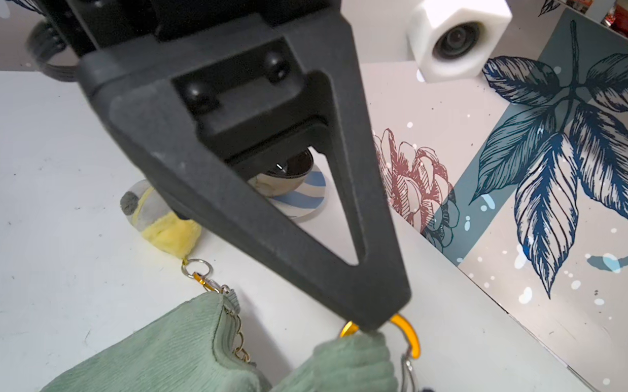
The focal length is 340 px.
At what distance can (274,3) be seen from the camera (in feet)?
0.296

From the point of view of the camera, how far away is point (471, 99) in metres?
0.525

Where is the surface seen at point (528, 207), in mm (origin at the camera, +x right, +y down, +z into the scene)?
(339, 17, 490)

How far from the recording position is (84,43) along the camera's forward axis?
0.090 metres

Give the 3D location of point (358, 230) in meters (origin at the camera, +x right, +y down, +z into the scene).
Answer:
(0.013, 0.009, 0.090)

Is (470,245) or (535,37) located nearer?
(535,37)

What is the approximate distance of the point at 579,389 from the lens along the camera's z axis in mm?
425

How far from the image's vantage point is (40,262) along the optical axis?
0.353 metres

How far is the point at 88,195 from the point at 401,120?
0.464 m

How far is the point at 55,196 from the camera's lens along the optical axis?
1.357 feet

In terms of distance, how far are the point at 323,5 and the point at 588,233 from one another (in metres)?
0.537

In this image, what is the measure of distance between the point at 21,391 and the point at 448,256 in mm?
547

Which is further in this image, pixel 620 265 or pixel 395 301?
pixel 620 265

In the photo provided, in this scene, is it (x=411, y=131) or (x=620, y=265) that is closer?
(x=620, y=265)

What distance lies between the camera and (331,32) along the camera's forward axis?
0.096 metres

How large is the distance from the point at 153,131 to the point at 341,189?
0.166 ft

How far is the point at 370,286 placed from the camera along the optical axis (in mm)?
86

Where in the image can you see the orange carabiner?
[407,335]
